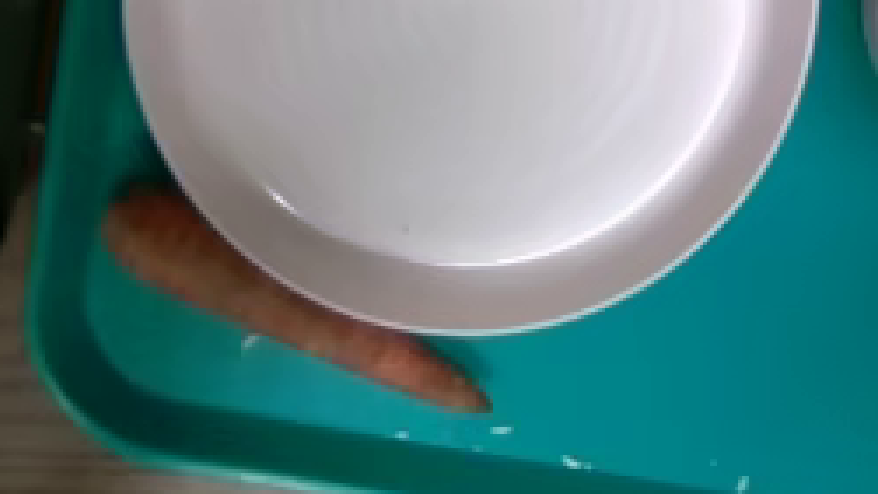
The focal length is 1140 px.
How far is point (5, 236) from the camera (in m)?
0.330
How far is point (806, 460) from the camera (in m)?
0.373
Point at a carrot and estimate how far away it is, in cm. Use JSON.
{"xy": [166, 243], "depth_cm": 31.3}
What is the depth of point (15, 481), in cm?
35.3
